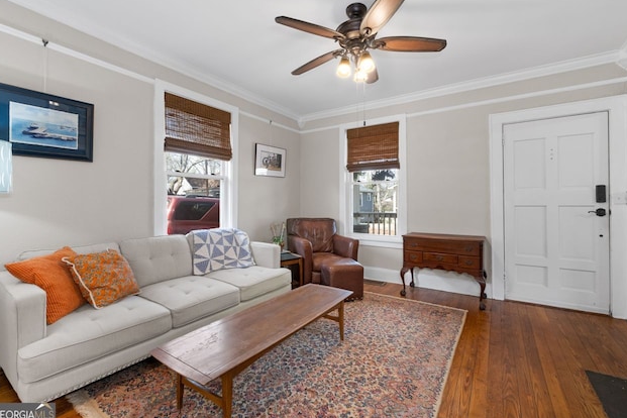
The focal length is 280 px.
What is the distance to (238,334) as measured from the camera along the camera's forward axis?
1.62 meters

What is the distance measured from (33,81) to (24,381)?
204 centimetres

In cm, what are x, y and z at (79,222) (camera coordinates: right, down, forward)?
(-192, 11, 232)

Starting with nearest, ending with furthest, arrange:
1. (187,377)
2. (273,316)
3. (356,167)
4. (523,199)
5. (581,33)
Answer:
(187,377)
(273,316)
(581,33)
(523,199)
(356,167)

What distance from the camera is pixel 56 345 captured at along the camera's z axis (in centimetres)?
149

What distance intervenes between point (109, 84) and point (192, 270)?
6.03ft

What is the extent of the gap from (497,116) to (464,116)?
0.35m

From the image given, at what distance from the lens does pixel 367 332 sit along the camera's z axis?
2476 mm

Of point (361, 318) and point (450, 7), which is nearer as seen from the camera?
point (450, 7)

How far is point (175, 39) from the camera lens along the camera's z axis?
8.47ft

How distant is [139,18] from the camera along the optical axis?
2.29 m

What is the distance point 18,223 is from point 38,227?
110mm

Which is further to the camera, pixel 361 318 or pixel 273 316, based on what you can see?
pixel 361 318

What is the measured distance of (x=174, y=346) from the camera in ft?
4.87

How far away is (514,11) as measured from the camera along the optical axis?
2170mm

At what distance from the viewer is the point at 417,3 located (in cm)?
207

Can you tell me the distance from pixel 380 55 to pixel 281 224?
2648 mm

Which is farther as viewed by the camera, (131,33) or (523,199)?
(523,199)

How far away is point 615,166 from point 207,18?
4.04 m

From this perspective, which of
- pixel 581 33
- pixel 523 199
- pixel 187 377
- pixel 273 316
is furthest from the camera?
pixel 523 199

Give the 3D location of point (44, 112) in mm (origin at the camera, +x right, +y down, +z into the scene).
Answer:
(-2028, -728, 2131)

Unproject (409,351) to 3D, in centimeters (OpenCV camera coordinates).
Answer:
(74, 111, 217)

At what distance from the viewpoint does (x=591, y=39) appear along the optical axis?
255cm
